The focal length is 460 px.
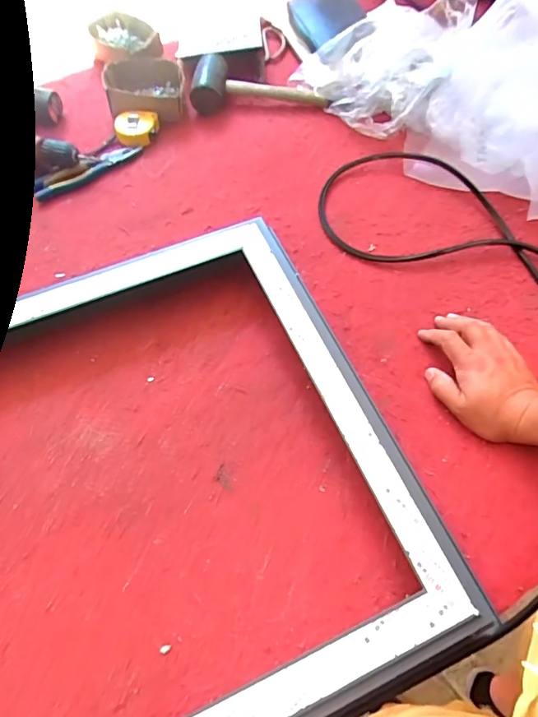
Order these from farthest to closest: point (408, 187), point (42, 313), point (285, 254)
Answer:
point (408, 187) > point (285, 254) > point (42, 313)

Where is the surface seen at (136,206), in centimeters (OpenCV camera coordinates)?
(-21.5, -24.5, 73.9)

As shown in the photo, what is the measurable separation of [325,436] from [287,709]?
265 mm

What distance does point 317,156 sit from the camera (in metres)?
0.817

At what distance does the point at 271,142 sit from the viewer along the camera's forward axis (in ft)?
2.683

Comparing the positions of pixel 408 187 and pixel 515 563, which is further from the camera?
pixel 408 187

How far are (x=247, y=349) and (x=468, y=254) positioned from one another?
0.362 m

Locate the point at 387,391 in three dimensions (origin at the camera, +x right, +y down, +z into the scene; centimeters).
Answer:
(15.0, 4.2, 58.2)

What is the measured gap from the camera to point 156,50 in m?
0.910

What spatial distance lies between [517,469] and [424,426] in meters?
0.113

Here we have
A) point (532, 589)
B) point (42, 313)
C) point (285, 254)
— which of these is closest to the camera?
point (532, 589)

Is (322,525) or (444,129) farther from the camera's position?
(444,129)

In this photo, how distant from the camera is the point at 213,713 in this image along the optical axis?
1.254 ft

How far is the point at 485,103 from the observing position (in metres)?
0.819

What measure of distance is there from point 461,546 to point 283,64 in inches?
37.24

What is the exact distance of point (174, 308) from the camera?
2.053ft

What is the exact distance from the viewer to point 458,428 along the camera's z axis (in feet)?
1.825

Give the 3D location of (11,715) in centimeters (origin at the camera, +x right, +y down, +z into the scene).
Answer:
(-24.5, 34.0, 43.4)

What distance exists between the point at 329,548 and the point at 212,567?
4.99 inches

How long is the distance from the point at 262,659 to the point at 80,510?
0.824 ft

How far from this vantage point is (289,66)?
0.932 meters

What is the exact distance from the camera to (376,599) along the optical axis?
470 mm

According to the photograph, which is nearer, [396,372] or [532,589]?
[532,589]
